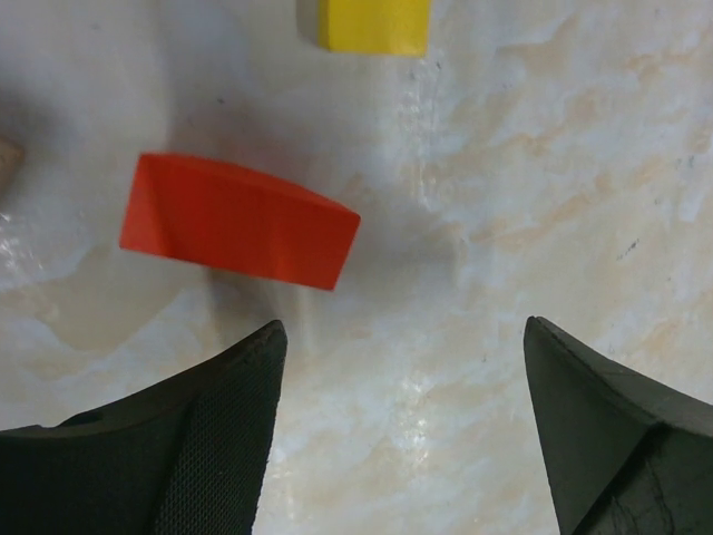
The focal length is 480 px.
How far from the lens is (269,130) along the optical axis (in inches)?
5.14

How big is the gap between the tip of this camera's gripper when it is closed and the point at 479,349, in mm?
52

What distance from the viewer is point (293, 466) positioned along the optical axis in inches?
7.35

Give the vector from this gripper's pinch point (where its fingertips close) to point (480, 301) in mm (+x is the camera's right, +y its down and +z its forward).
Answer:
(30, -7, 28)

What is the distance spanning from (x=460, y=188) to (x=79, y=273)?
11.1cm

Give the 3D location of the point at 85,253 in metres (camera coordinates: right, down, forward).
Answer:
(-0.070, -0.004, 0.132)

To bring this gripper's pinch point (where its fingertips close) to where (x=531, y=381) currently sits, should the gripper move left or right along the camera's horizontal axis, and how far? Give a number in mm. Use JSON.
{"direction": "right", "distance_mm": 34}

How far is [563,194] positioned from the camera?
165 mm

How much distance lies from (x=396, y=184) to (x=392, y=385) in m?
0.078

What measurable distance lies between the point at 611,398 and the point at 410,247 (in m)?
0.086

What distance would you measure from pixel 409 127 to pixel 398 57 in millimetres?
19

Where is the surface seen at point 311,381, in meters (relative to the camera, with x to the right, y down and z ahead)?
(-0.015, 0.040, 0.171)

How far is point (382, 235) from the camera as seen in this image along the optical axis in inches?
6.02

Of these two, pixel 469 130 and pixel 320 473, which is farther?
pixel 320 473

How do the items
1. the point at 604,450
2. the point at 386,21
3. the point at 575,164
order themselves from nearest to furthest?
the point at 604,450 → the point at 386,21 → the point at 575,164

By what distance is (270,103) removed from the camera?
0.127 meters

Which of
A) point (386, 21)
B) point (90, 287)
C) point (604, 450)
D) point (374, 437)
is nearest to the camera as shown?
point (604, 450)

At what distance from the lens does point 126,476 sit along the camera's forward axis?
0.067 metres

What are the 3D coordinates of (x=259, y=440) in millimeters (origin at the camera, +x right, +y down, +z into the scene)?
(-23, 42, 121)

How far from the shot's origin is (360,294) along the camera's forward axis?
16.1cm

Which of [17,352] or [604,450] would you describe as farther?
[17,352]

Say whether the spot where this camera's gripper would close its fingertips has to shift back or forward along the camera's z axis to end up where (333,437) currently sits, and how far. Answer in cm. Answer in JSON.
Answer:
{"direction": "forward", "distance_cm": 3.8}

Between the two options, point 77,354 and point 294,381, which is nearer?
point 77,354

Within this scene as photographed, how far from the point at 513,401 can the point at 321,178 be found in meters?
0.134

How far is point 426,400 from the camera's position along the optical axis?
19.1 centimetres

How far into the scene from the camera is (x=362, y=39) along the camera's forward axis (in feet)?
0.378

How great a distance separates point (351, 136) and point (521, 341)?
11.1cm
